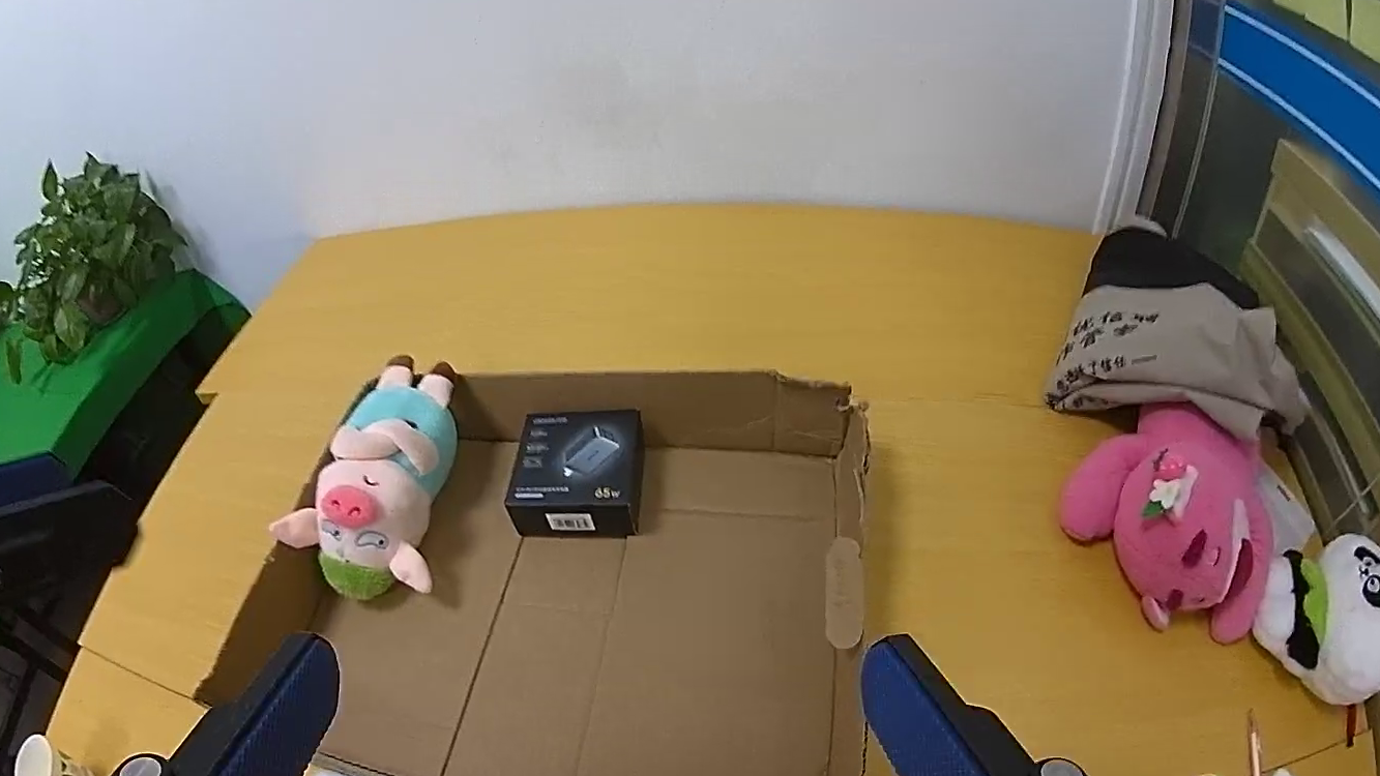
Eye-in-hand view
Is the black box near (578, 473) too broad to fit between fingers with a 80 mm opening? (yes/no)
Yes.
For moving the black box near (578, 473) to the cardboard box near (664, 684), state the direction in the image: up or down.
down
